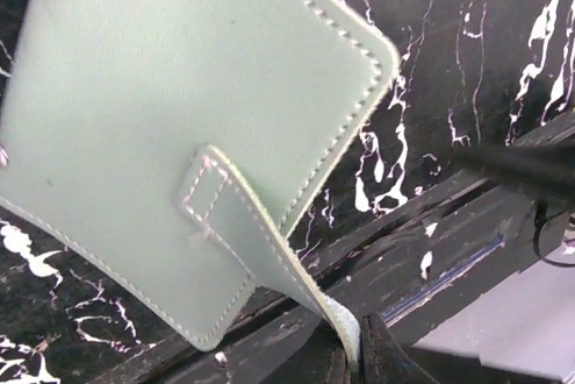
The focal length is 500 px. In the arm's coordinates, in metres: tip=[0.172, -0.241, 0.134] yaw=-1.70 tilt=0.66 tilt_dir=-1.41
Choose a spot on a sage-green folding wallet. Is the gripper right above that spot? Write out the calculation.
Sage-green folding wallet: pixel (199, 84)
Going straight down, the gripper lands at: (194, 156)
Gap right in the image ~ -0.016 m
Gap up in the image ~ 0.058 m
Image right, in the arm's axes = (cos(yaw), sin(yaw)) = (cos(-1.70), sin(-1.70)) = (-0.129, -0.992)
Image up, in the arm's axes = (-sin(yaw), cos(yaw)) = (0.992, -0.129)
Move = gap right * image right + gap up * image up = -0.016 * (-0.129, -0.992) + 0.058 * (0.992, -0.129) = (0.060, 0.008) m
New position = tip + move = (0.172, -0.241) + (0.060, 0.008) = (0.232, -0.233) m
Length of the move = sqrt(0.060**2 + 0.008**2) = 0.061 m
Lined up (within 0.02 m)? 0.061 >= 0.02, so no
